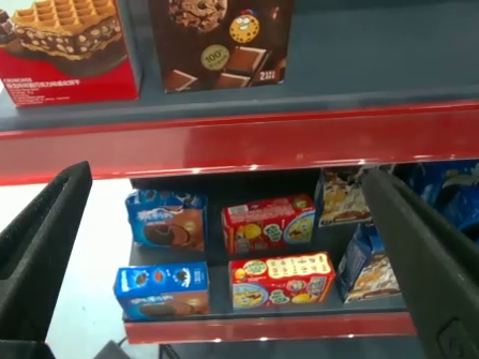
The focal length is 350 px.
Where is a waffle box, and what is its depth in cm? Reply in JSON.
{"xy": [57, 43], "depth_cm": 22.1}
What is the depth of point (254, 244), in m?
0.578
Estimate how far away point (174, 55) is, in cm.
23.2
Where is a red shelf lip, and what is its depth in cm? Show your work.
Position in the image: (436, 132)
Edges: (261, 115), (264, 170)
Size in pixels = √((264 − 261)² + (170 − 115)²) = 55 px
Actual size ≈ 4.0 cm
Distance from the camera = focal length × actual size ÷ size in pixels = 350 × 4.0 ÷ 55 = 25.5 cm
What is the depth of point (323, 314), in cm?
51.9
